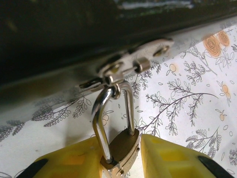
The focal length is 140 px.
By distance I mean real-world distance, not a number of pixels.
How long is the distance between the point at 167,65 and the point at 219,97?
0.089 metres

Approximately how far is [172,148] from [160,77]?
0.280 ft

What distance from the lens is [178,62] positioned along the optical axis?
0.531 feet

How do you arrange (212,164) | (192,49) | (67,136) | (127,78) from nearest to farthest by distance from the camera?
(212,164) < (67,136) < (127,78) < (192,49)

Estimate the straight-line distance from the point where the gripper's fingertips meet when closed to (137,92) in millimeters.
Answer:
48

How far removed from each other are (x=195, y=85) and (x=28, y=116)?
0.537 ft

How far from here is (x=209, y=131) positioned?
157mm

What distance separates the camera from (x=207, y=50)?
0.639 ft

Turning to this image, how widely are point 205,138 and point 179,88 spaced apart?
0.060 metres

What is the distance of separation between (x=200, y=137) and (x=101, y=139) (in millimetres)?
126

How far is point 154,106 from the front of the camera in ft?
0.433

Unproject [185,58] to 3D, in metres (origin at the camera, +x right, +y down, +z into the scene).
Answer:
(0.076, -0.036, 0.168)

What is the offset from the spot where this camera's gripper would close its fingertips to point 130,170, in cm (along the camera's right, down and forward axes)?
(0.7, 2.7, 1.4)

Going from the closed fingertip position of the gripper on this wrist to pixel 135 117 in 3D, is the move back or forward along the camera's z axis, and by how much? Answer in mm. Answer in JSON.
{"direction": "forward", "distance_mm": 27}

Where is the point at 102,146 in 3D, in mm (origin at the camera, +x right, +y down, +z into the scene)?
(-9, 29, 72)

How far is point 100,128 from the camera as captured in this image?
0.210 feet

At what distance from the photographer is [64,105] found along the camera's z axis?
0.096 m

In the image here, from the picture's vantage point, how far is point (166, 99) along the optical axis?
0.461 ft

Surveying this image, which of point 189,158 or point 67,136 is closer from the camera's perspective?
point 189,158

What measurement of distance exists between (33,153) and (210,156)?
16.4 centimetres

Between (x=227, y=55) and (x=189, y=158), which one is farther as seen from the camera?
(x=227, y=55)

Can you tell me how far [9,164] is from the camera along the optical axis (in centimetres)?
7.9

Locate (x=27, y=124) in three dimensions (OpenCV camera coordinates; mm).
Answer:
(-56, 21, 87)

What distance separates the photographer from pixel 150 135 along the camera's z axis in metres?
0.086

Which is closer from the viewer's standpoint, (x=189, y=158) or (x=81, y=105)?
(x=189, y=158)

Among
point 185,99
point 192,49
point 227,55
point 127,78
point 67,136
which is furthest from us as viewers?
point 227,55

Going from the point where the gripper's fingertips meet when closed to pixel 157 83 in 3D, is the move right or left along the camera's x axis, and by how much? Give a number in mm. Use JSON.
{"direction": "right", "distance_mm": 35}
